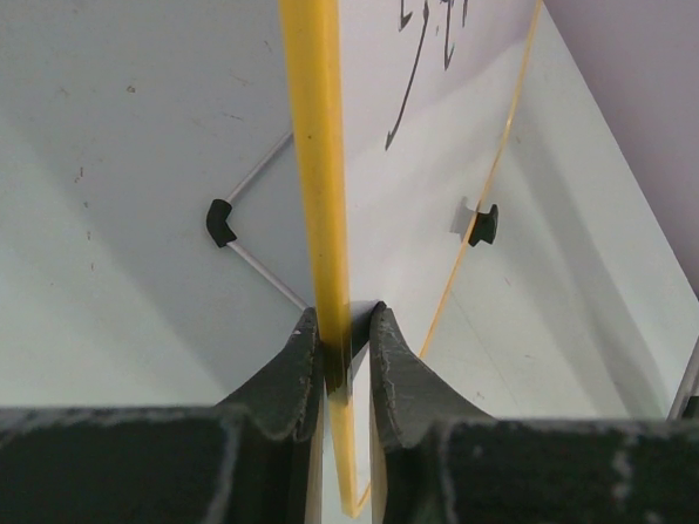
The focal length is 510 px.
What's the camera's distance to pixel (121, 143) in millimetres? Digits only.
254
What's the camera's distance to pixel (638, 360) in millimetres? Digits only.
519
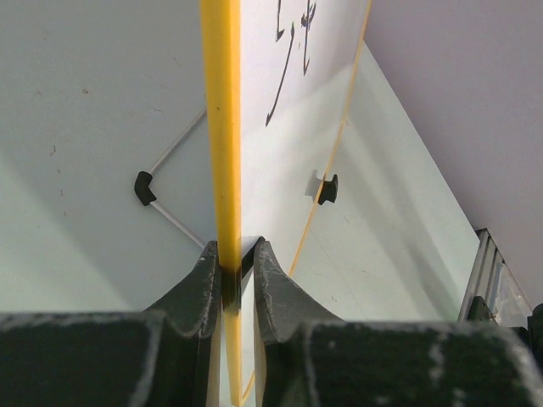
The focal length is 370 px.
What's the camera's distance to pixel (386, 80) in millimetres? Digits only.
701
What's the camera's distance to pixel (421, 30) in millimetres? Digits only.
683
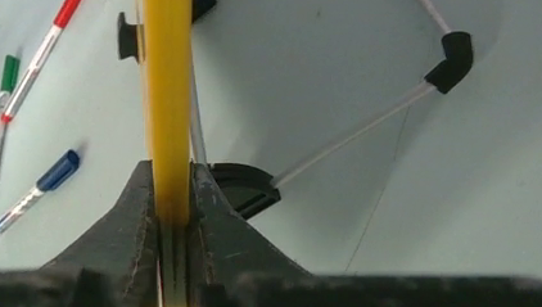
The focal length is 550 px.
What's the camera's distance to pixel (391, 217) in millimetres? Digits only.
237
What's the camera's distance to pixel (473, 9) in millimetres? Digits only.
243
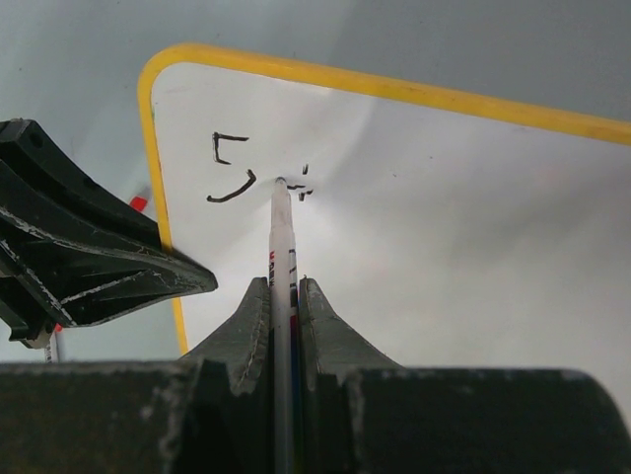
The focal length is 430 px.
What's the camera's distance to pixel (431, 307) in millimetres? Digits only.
214
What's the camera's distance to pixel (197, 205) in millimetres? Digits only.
199
